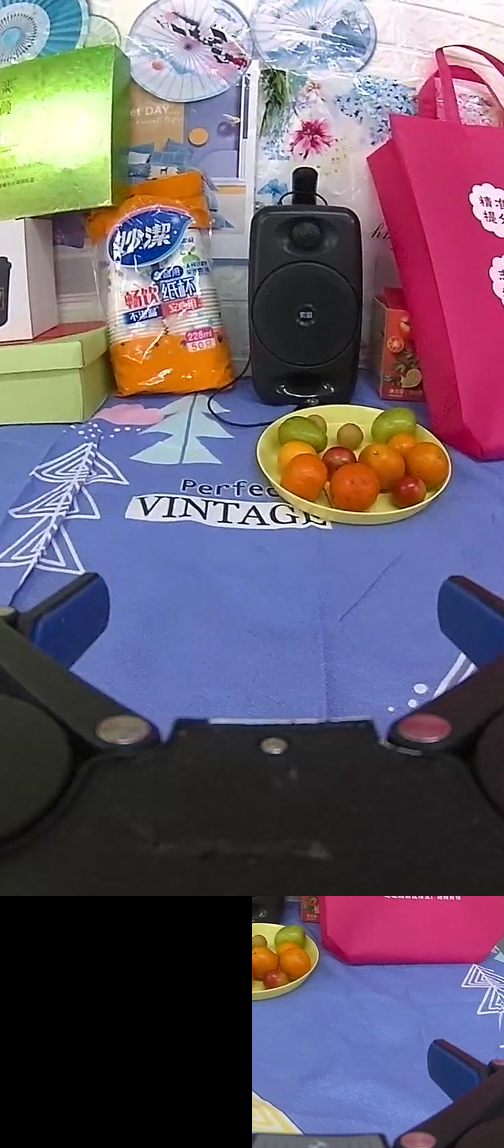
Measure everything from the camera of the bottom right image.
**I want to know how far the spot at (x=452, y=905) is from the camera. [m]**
Approx. 0.496m

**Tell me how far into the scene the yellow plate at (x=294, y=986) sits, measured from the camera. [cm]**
Approx. 40.8cm

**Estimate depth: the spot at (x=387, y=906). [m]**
Approx. 0.466m

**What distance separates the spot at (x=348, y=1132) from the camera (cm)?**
Approx. 25.4cm

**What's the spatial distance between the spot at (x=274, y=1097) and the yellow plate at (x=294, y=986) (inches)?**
Approx. 6.8in

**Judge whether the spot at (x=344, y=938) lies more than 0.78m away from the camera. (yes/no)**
No

